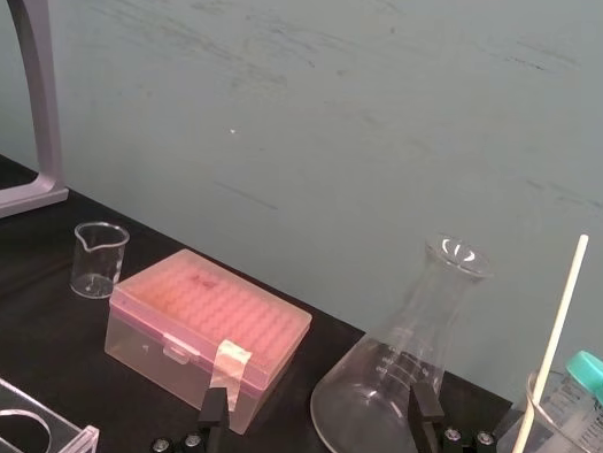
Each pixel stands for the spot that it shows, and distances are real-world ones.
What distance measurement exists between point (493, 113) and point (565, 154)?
0.102m

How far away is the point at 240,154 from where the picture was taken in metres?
0.705

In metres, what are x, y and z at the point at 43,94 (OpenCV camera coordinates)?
(-0.227, -0.116, 0.394)

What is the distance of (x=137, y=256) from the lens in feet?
1.368

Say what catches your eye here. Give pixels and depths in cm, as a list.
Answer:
- conical flask [396, 379]: 27.9 cm

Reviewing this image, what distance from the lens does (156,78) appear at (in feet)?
2.332

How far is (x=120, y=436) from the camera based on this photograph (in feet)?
0.825

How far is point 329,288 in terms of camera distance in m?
0.726

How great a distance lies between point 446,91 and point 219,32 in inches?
12.97

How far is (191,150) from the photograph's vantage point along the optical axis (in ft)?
2.392

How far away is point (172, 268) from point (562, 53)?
513 mm

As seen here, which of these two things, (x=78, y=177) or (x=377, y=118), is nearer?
(x=377, y=118)

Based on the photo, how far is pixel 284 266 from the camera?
29.12 inches

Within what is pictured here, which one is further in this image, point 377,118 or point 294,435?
point 377,118

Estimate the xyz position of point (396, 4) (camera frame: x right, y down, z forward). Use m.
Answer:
(0.120, -0.281, 0.581)

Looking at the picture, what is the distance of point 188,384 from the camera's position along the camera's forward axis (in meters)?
0.279

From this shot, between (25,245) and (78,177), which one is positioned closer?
(25,245)

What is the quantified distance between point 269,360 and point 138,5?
628 millimetres
